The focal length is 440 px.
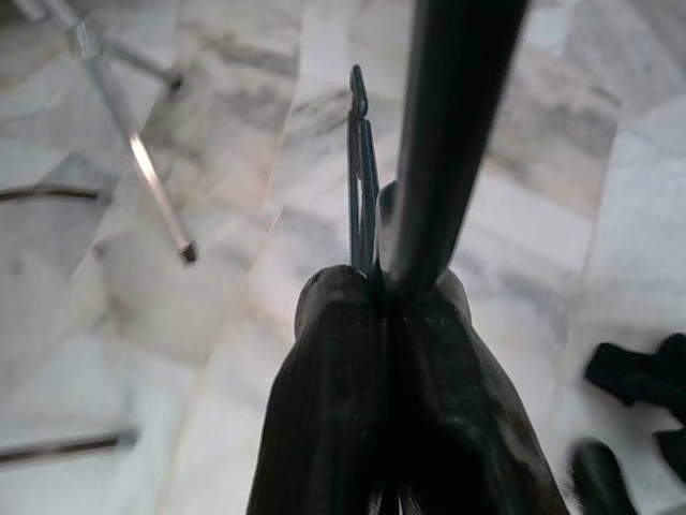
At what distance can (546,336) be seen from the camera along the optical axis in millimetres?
696

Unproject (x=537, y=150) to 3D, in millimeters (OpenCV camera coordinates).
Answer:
(363, -200, 828)

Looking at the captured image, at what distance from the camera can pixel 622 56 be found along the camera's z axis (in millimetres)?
892

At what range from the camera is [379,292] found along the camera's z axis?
2.90 inches

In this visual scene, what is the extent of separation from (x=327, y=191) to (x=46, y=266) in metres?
0.553

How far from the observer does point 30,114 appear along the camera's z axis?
936 mm

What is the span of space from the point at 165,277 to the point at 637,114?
3.123 ft

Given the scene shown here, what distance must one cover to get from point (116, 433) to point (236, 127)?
1.951 ft

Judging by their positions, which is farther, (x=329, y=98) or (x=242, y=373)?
(x=329, y=98)

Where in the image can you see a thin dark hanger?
[360, 172]

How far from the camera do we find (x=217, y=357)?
28.05 inches

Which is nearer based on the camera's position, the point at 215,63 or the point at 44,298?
the point at 44,298

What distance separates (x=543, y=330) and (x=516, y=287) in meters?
0.083

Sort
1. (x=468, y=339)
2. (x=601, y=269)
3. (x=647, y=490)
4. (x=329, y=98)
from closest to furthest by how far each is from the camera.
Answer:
(x=468, y=339), (x=647, y=490), (x=601, y=269), (x=329, y=98)

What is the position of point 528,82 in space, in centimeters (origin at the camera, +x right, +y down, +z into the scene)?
(37.0, -35.3, 88.3)

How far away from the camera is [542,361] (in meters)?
0.682

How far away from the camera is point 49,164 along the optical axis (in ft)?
2.905

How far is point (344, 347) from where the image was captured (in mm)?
61
